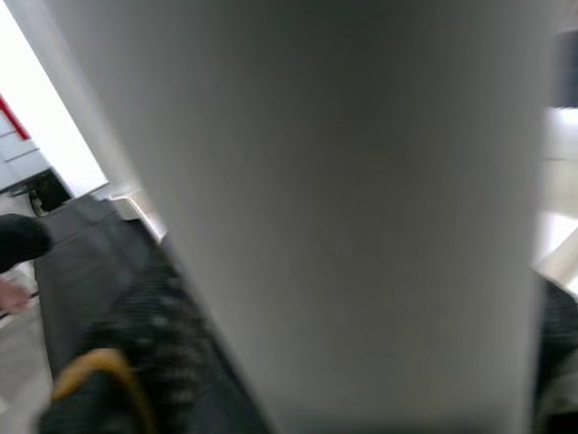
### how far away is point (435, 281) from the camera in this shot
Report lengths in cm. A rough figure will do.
6cm

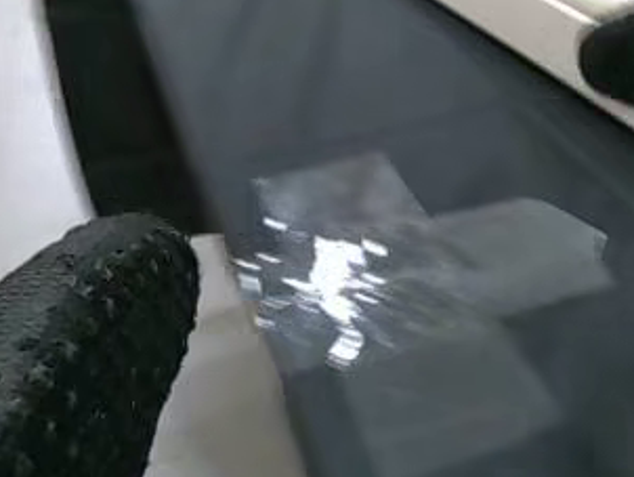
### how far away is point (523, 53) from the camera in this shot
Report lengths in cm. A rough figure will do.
41cm

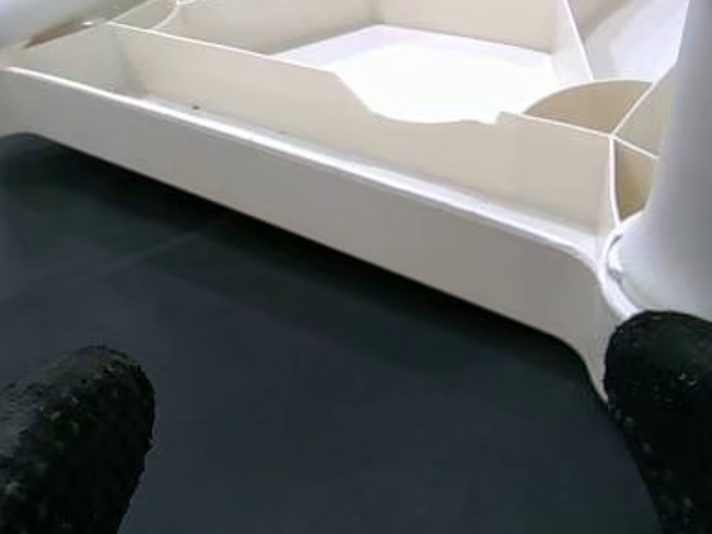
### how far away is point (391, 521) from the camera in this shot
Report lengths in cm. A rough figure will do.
17cm

